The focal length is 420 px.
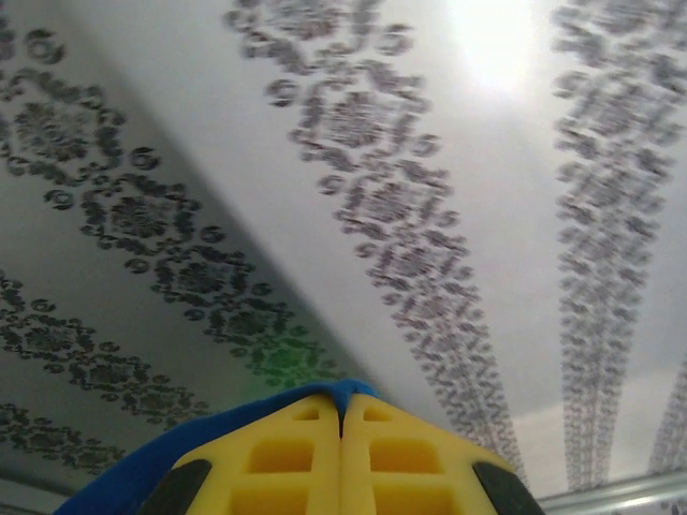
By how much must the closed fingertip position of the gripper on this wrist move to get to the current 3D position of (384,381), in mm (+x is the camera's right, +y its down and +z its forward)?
(47, 85, 324)

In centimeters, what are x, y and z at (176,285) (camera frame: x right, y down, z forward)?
(-10.8, 1.7, 28.5)

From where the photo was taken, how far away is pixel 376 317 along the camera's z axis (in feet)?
1.111

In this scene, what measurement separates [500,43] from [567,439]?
60.0 cm

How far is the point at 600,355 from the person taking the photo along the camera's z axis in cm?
43.6

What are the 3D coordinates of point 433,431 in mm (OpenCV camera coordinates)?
(17, 30, 73)

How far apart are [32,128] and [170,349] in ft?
0.630

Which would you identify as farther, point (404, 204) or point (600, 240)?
point (600, 240)

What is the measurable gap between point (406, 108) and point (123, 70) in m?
0.132

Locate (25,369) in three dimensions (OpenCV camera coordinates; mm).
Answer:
(-246, 86, 331)

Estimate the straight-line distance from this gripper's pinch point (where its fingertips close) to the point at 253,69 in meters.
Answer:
0.159

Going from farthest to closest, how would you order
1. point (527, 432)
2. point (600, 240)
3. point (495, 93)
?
point (527, 432), point (600, 240), point (495, 93)

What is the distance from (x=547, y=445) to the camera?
2.005 feet

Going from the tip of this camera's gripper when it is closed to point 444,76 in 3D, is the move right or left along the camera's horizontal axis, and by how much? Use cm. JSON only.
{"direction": "right", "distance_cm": 5.2}

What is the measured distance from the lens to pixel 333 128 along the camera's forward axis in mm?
216

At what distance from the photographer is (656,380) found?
497 millimetres

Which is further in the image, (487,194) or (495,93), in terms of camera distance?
(487,194)

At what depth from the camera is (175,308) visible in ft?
0.988

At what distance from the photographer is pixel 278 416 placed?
7.9cm

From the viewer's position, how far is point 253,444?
7.0cm

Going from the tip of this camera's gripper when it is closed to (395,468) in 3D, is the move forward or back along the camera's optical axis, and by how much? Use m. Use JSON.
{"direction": "back", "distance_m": 0.020}

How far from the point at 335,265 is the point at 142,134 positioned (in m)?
0.142

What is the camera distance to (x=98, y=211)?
234 millimetres

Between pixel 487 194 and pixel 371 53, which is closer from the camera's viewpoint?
pixel 371 53

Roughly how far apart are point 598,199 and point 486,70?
13.4 centimetres

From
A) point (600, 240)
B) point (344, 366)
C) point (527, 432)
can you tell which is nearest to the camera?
point (600, 240)

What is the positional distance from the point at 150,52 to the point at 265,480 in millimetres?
184
